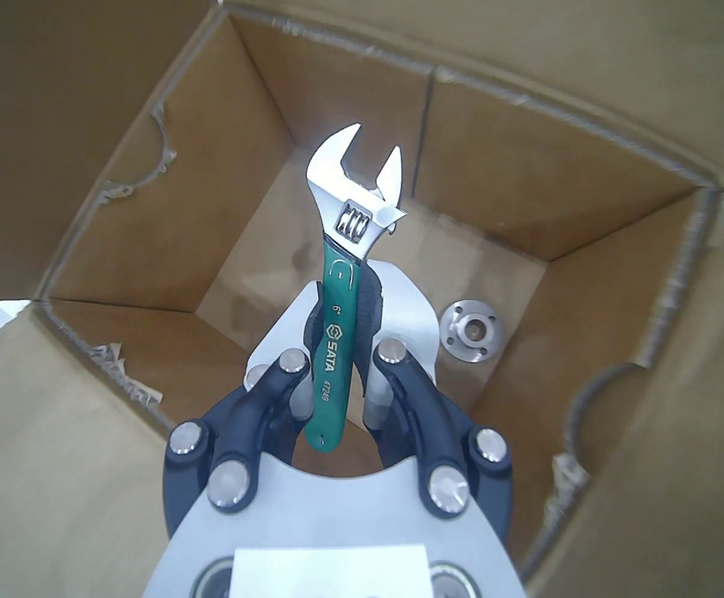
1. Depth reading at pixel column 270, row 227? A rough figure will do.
It's about 31 centimeters away.
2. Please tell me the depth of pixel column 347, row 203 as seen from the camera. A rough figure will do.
About 11 centimeters from the camera.
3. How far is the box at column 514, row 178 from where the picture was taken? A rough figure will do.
I'd estimate 19 centimeters.
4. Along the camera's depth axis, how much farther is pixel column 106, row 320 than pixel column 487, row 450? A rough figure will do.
About 12 centimeters.
